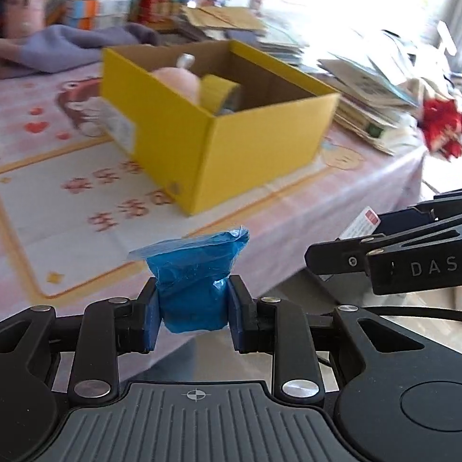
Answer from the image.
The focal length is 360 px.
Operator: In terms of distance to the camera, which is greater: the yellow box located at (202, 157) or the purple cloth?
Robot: I think the purple cloth.
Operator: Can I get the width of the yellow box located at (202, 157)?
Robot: Probably around 29.7cm.
